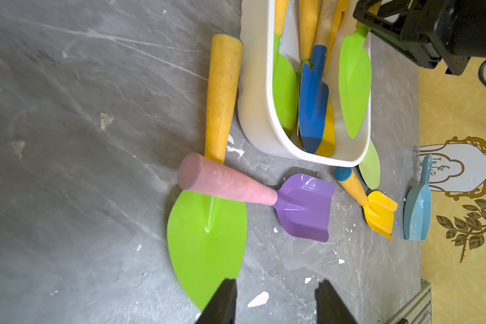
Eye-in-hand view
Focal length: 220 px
Query: From the wrist camera's view, on which side of the gripper, left or right, could another object sit while sharing the pink shovel handle located at (205, 177)'s side?
Result: left
Query: In this photo, which edge of the yellow handle located at (226, 46) faces toward the purple shovel located at (301, 200): right or left?
Result: right
Query: Someone meant to say 'the right one' of the pink shovel handle located at (205, 177) and the purple shovel located at (301, 200), as the camera sees them, but said 'the left one' by mistake. Which did they intend, the purple shovel located at (301, 200) or the pink shovel handle located at (205, 177)?
Result: the purple shovel
